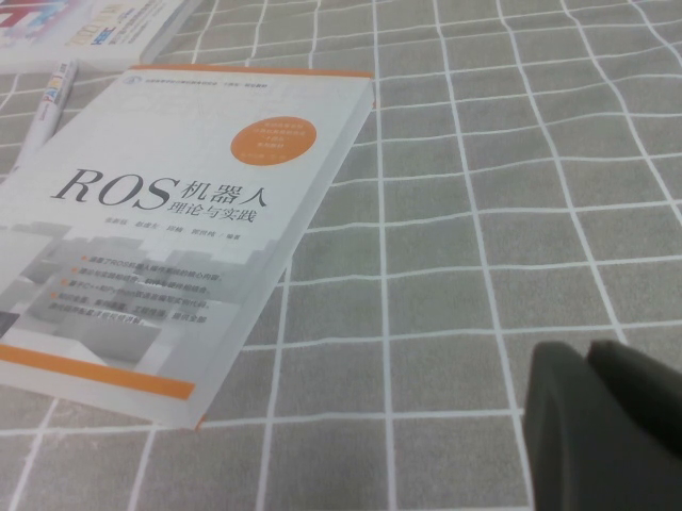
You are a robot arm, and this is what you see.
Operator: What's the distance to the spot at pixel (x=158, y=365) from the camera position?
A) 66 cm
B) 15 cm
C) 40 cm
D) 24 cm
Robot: D) 24 cm
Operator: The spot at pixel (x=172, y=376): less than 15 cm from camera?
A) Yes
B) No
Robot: B) No
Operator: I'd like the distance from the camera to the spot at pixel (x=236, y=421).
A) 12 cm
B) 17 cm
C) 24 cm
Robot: C) 24 cm
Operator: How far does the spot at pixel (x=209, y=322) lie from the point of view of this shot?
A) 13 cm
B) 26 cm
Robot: B) 26 cm
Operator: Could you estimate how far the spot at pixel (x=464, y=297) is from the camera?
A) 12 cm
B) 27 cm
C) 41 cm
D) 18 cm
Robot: B) 27 cm
